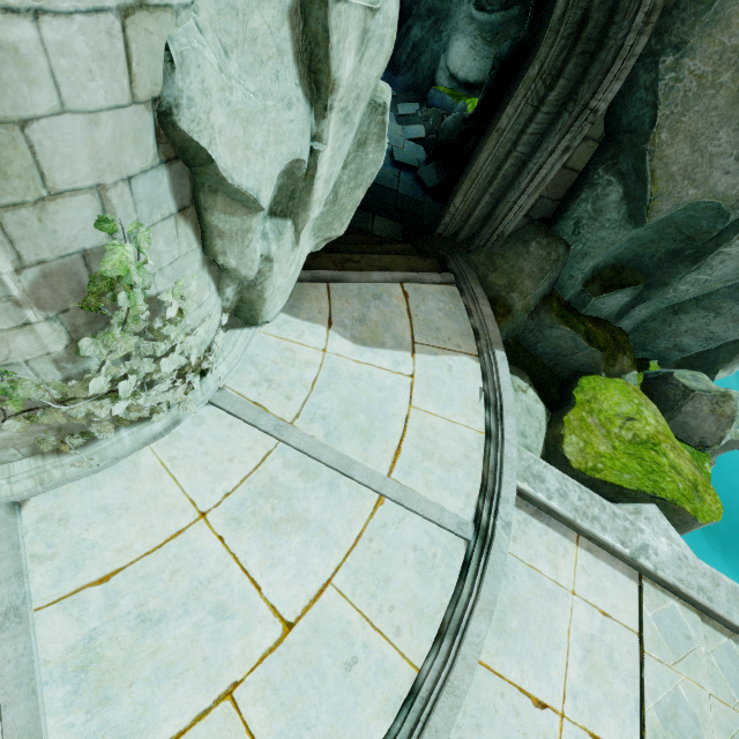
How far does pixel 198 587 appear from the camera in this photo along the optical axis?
3.57 m

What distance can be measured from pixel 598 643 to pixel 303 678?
12.2ft

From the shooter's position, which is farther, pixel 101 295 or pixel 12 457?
pixel 12 457

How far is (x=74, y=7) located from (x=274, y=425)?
379cm

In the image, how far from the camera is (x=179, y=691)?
10.4 feet

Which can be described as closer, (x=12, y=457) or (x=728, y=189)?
(x=12, y=457)

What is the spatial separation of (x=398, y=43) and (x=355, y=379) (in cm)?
1466

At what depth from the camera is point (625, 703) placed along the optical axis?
4.37m

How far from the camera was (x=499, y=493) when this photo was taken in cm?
500

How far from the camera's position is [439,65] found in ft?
41.6

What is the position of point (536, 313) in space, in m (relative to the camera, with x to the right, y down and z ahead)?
(3.42, -1.15, 7.58)

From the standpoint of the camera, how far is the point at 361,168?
13.9 ft

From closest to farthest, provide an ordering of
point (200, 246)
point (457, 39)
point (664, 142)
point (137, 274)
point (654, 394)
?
point (137, 274), point (200, 246), point (664, 142), point (654, 394), point (457, 39)

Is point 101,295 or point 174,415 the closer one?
point 101,295

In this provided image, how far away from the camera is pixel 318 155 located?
3.23 m

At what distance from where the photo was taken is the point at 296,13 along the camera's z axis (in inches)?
96.3

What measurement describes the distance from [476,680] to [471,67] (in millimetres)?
15729

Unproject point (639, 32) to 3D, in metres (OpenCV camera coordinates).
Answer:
(3.31, -4.14, 4.54)

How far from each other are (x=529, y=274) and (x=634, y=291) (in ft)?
7.53

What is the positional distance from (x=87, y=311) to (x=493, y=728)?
17.7 feet

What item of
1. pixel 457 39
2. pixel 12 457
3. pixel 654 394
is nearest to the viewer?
pixel 12 457

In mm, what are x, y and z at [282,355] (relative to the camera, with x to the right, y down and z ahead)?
(-1232, -204, 5223)

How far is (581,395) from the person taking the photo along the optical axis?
24.0 ft
